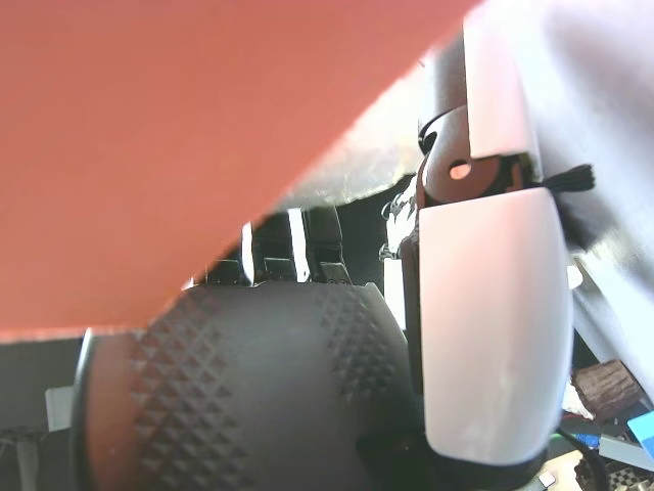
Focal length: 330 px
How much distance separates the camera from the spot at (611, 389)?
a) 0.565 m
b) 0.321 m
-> b
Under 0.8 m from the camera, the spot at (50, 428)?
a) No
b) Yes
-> a
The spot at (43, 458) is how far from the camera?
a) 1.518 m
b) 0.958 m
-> a
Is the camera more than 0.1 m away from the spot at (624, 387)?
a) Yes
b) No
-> a
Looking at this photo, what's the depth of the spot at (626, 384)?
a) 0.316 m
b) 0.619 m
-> a
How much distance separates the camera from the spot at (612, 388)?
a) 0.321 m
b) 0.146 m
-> a
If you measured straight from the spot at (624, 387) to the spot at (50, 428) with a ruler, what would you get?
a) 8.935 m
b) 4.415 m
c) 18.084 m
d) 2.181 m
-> d
